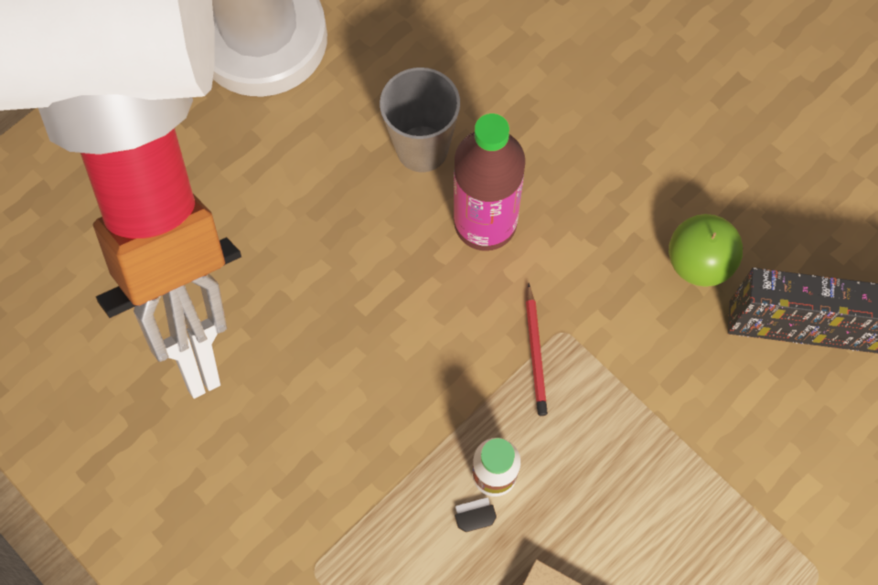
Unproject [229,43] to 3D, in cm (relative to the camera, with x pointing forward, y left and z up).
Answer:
(124.3, 22.1, 26.3)

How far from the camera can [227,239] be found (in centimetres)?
76.9

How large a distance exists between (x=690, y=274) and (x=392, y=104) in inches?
13.45

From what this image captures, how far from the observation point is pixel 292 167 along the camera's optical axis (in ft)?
4.084

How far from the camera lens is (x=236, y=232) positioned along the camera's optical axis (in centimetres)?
122.1

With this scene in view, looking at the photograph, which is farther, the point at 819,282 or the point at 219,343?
the point at 219,343

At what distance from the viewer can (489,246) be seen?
1.200 meters

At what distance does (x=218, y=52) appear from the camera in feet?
4.108

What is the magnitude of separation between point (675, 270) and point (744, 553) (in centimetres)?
28.1

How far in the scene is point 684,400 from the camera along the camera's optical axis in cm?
115.7

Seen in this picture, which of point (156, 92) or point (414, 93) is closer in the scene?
point (156, 92)

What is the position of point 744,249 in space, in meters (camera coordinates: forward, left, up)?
(1.209, -0.314, 0.044)

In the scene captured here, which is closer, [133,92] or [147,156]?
[133,92]

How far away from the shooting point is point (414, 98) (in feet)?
3.965

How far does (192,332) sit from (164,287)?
0.061m

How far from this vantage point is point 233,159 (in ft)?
4.097

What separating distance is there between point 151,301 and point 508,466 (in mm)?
415
